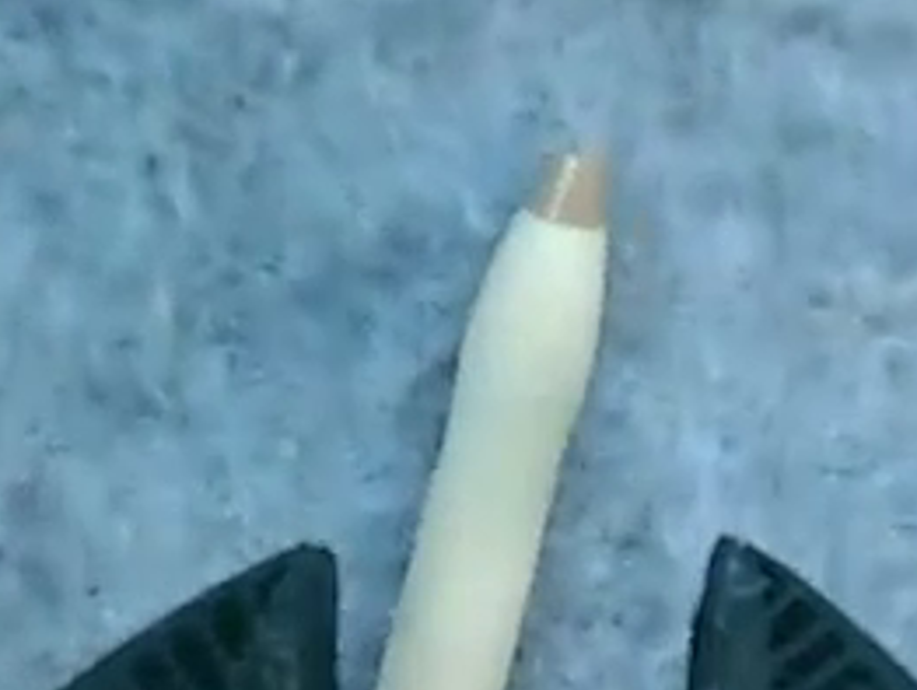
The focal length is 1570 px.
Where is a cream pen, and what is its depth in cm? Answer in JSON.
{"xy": [505, 387], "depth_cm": 13.2}
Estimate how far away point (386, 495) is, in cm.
14.3
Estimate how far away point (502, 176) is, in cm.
13.4
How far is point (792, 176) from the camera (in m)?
0.131
